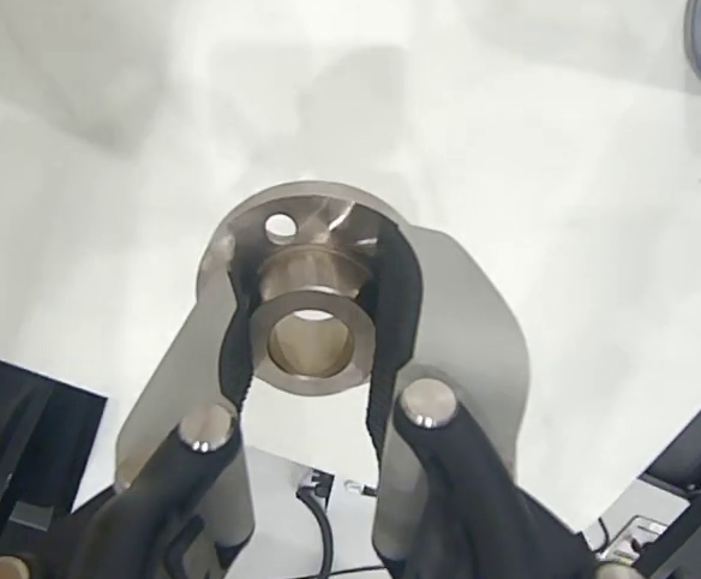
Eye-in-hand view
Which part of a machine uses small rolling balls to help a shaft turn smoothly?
A ball bearing
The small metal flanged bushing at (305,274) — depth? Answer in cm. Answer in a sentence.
The depth is 11.6 cm.
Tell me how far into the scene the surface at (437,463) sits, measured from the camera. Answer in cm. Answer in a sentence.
It's about 8.0 cm away.
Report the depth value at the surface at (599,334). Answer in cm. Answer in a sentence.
It's 25.1 cm away.
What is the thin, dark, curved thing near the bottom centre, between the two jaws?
A black cable
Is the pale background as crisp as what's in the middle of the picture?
No, the background looks soft and washed out, while the middle is clearer.
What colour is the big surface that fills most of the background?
White or off-white
